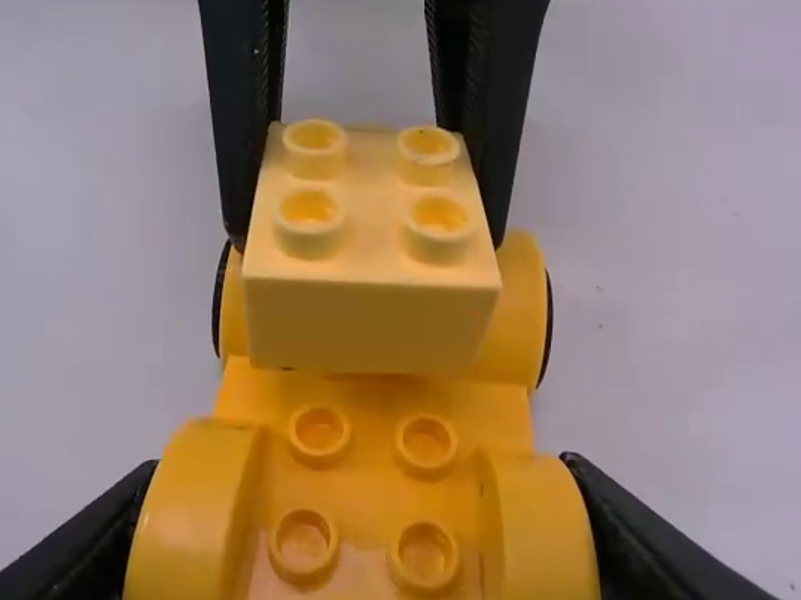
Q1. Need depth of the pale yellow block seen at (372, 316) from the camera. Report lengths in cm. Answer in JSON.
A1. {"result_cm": 8}

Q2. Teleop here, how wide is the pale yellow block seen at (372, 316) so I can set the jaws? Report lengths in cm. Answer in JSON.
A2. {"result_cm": 3}

